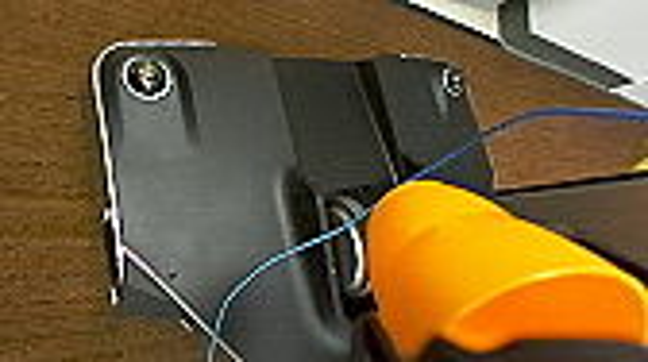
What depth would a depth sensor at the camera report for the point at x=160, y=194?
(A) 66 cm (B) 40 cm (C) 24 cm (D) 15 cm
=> B
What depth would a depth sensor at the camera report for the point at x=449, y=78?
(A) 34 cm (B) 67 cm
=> B
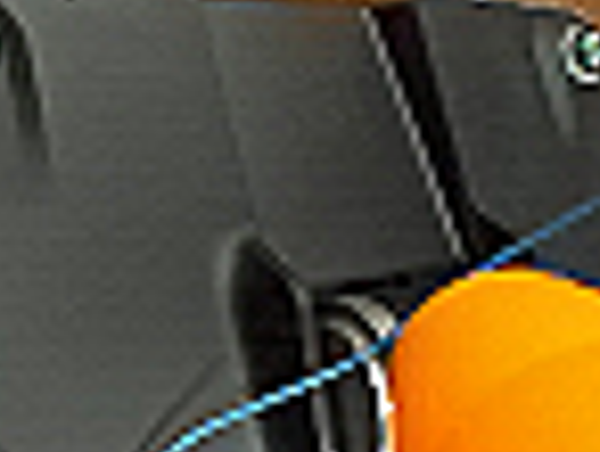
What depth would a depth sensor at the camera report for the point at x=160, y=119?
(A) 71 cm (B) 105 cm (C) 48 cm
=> C
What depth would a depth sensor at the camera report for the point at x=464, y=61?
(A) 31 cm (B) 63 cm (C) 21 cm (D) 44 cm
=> B
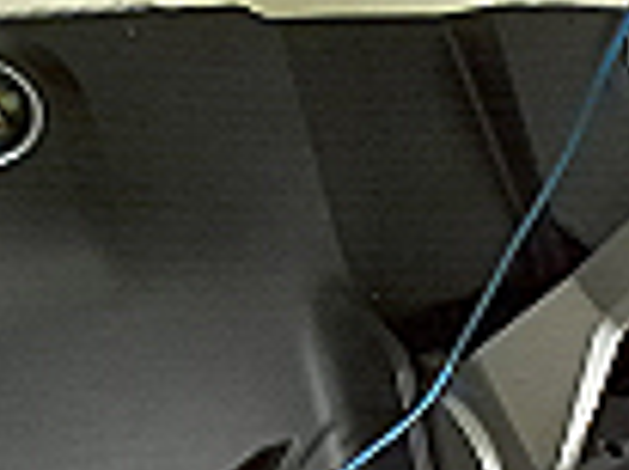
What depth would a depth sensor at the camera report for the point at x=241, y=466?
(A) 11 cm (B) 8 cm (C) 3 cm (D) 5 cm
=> A
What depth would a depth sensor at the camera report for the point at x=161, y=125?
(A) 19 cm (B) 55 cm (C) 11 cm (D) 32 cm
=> D
